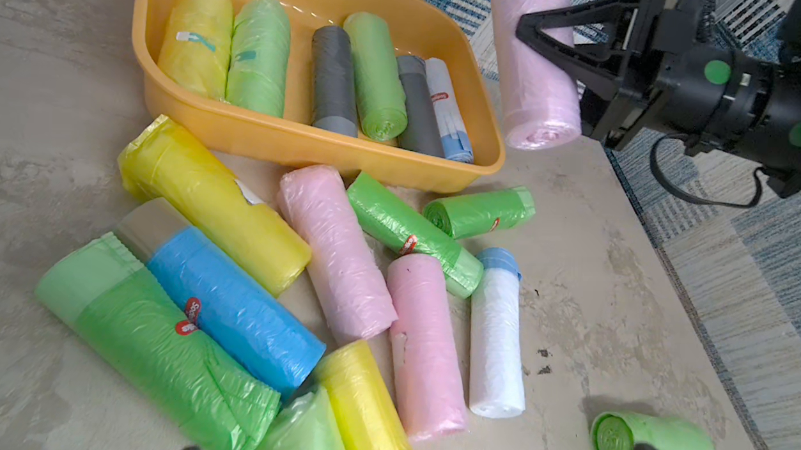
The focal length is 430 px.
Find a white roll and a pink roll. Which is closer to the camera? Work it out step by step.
White roll: at (497, 385), depth ≈ 35.3 cm
Pink roll: at (429, 391), depth ≈ 31.1 cm
Compare the depths: 31.1 < 35.3
Answer: pink roll
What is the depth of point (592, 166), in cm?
72.1
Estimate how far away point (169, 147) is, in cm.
29.2
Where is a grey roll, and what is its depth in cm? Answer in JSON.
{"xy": [420, 138], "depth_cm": 45.4}
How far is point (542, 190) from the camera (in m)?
0.603
